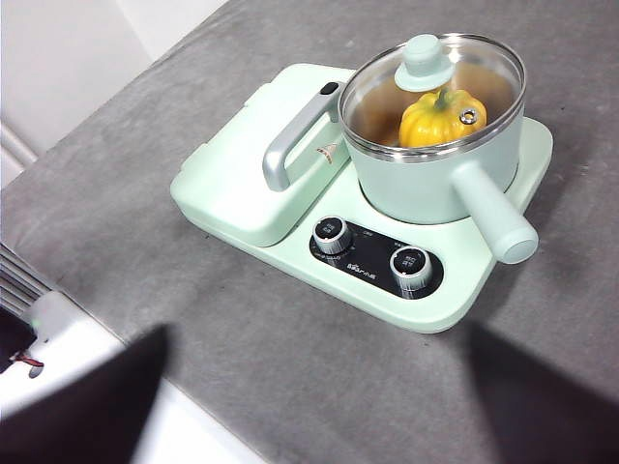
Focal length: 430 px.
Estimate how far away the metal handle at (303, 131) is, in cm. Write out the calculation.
True size ~ 13.1 cm
Edges: (267, 181), (340, 83)
Size in pixels = sqrt((340 - 267)**2 + (181 - 83)**2) = 122 px
Depth = focal length * true size / size in pixels = 430 * 13.1 / 122 = 46.2 cm
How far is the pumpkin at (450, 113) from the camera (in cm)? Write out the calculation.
True size ~ 7.9 cm
Edges: (399, 128), (482, 104)
Size in pixels = sqrt((482 - 399)**2 + (128 - 104)**2) = 86 px
Depth = focal length * true size / size in pixels = 430 * 7.9 / 86 = 39.5 cm
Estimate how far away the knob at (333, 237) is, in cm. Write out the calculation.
True size ~ 3.7 cm
Edges: (323, 217), (340, 251)
Size in pixels = sqrt((340 - 323)**2 + (251 - 217)**2) = 38 px
Depth = focal length * true size / size in pixels = 430 * 3.7 / 38 = 41.9 cm
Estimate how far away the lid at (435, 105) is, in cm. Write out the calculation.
True size ~ 9.9 cm
Edges: (417, 36), (448, 154)
Size in pixels = sqrt((448 - 417)**2 + (154 - 36)**2) = 122 px
Depth = focal length * true size / size in pixels = 430 * 9.9 / 122 = 34.9 cm
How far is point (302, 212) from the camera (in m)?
0.447
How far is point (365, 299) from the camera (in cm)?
37.5
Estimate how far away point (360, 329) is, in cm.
41.7
